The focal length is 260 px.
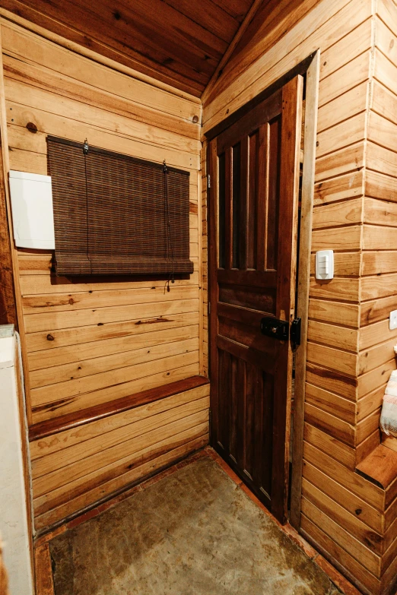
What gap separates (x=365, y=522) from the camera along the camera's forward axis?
3.95 feet

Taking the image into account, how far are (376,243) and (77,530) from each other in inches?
89.7

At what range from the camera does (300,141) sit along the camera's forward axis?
52.9 inches

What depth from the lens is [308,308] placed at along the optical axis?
136cm

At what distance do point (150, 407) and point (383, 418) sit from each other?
4.65 ft

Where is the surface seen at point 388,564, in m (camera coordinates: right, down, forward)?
(0.89, 1.25, 1.22)

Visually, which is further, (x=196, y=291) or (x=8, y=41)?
(x=196, y=291)

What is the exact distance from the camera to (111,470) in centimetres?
177

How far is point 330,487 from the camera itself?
4.40 feet

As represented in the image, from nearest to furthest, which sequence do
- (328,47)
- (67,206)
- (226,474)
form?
(328,47) < (67,206) < (226,474)

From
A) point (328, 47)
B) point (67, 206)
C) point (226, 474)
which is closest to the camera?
point (328, 47)

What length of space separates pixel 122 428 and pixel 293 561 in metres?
1.21

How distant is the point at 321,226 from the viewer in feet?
4.20

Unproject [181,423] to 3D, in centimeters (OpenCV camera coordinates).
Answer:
(-14, 101, 208)

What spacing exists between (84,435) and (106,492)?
47 cm

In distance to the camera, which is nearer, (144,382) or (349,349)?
(349,349)

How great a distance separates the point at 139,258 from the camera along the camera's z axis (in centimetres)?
183

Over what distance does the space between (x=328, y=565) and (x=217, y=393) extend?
112 centimetres

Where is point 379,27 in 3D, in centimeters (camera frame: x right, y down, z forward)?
(74, -110, 106)

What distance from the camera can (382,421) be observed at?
1302 mm

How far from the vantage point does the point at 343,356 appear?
1231 mm

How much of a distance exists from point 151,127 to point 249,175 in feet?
2.76

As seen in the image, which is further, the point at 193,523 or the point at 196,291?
the point at 196,291
